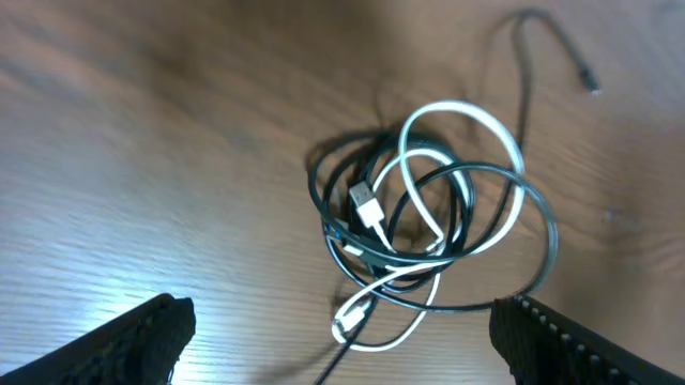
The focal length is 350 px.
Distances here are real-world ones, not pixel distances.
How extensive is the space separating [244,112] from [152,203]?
0.221 ft

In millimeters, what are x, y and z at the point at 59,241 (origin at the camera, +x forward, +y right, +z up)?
(162, -135, -23)

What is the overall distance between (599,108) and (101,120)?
16.28 inches

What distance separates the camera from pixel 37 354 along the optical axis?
165 mm

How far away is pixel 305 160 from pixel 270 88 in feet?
0.152

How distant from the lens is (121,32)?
16.1cm

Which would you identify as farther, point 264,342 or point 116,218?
point 264,342

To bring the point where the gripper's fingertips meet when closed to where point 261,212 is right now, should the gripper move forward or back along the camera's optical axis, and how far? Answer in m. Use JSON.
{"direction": "forward", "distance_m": 0.109}

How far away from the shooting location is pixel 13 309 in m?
0.158

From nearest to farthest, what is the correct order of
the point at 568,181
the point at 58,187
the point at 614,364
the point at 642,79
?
the point at 614,364 → the point at 58,187 → the point at 568,181 → the point at 642,79

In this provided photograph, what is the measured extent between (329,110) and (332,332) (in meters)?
0.149

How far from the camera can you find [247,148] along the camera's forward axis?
195 millimetres

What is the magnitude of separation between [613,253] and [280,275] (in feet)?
1.299

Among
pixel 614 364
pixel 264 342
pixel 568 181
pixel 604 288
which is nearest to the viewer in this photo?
pixel 614 364

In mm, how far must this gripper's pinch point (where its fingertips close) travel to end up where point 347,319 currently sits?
155

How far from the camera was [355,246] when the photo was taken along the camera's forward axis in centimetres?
21.2

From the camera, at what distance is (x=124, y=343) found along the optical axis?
2.89 inches

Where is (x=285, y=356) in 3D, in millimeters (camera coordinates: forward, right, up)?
(225, -39, -107)

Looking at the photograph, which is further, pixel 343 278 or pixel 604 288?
pixel 604 288

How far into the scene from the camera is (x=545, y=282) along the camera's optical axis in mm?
345

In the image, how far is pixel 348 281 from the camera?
0.239 meters

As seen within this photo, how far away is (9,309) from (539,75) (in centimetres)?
38.2

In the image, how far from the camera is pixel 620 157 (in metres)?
0.374

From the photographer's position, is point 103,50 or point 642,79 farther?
point 642,79

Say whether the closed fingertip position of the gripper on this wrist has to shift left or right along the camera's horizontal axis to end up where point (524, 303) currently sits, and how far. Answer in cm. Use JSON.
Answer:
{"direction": "right", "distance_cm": 4.8}

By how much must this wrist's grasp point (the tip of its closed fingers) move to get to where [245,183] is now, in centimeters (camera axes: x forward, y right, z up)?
(10.2, -5.6, 3.9)

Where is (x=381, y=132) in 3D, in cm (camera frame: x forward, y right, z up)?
(23.3, 2.4, 4.1)
